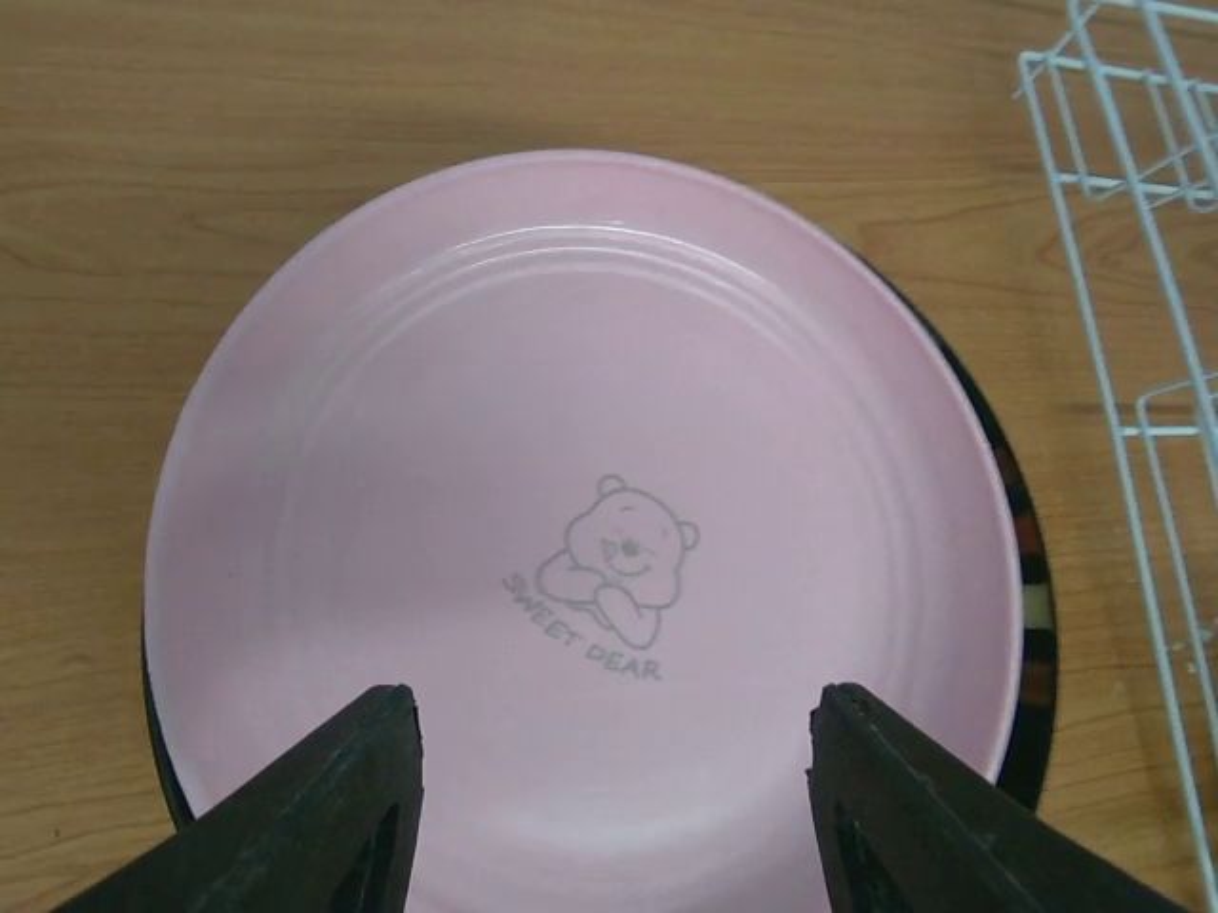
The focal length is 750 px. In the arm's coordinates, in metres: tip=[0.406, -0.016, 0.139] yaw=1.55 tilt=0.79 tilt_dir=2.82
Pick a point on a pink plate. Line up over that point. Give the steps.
Pink plate: at (573, 447)
Going straight down, the gripper lands at: (512, 719)
Error right in the image ~ 0.013 m
Error up in the image ~ 0.066 m
Image right, in the arm's axes = (cos(yaw), sin(yaw)) = (cos(1.55), sin(1.55)) = (0.021, 1.000)
Image up, in the arm's axes = (-sin(yaw), cos(yaw)) = (-1.000, 0.021)
Move = error right * image right + error up * image up = 0.013 * (0.021, 1.000) + 0.066 * (-1.000, 0.021) = (-0.066, 0.014) m
Goal = tip + move = (0.406, -0.016) + (-0.066, 0.014) = (0.340, -0.002) m
Length of the move = sqrt((-0.066)**2 + 0.014**2) = 0.067 m
Already lined up (within 0.02 m)? 0.067 >= 0.02, so no
